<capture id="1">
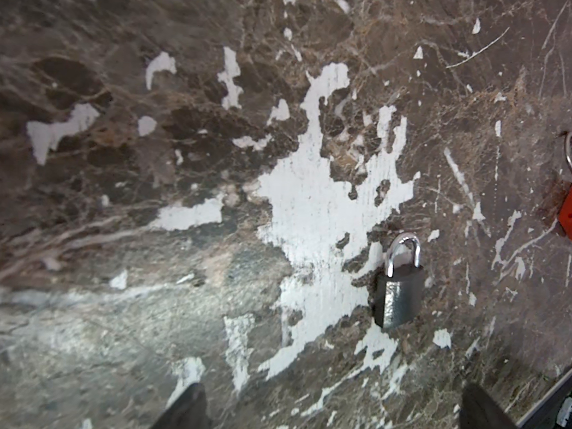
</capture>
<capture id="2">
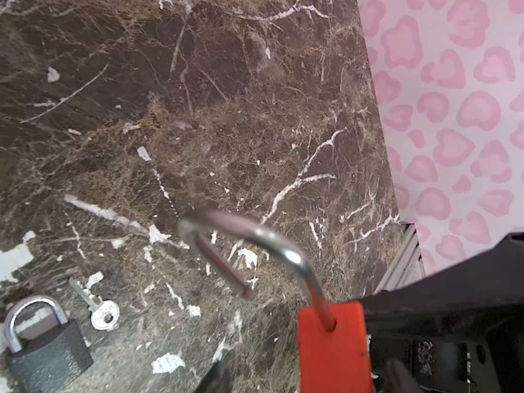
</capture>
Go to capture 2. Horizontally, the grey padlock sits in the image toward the left.
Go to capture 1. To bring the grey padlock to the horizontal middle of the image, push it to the left.
